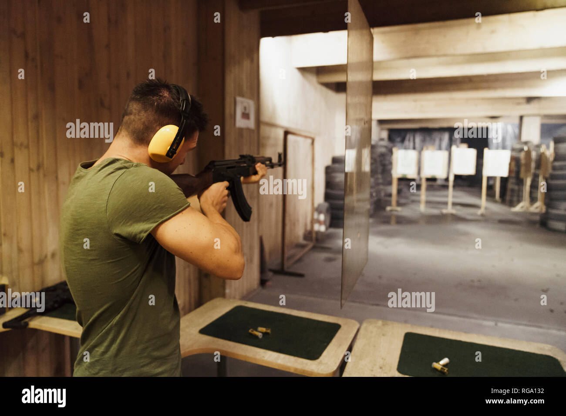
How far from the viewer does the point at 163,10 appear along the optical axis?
274 centimetres

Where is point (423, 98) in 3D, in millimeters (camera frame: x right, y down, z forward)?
(3181, -2478, 8875)

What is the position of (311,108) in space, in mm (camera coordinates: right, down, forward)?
(451, -1602, 6312)

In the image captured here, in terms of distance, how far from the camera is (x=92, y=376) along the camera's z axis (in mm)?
1103

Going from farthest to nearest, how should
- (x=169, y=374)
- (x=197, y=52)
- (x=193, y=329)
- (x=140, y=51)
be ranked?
(x=197, y=52) > (x=140, y=51) > (x=193, y=329) > (x=169, y=374)

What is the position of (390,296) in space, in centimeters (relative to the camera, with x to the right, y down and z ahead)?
(105, 86, 384)

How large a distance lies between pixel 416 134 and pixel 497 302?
16.1 meters

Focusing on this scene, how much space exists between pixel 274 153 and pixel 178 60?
2.13m

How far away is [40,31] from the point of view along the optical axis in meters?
1.88

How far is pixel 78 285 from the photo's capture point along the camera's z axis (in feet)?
3.45

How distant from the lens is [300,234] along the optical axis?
19.9ft

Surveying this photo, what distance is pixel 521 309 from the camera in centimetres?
352

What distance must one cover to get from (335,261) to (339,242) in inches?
39.1

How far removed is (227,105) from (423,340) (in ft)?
7.53

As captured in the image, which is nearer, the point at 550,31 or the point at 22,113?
the point at 22,113

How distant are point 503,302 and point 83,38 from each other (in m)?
3.93

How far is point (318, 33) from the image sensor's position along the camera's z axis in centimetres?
516

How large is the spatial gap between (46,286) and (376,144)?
815 cm

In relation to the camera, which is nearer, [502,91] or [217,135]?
[217,135]

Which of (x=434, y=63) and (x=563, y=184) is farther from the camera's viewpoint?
(x=563, y=184)

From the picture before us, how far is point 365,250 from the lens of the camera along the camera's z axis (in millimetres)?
2887

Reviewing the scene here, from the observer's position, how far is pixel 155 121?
109 centimetres

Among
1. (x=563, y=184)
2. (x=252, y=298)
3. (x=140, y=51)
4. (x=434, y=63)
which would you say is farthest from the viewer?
(x=563, y=184)
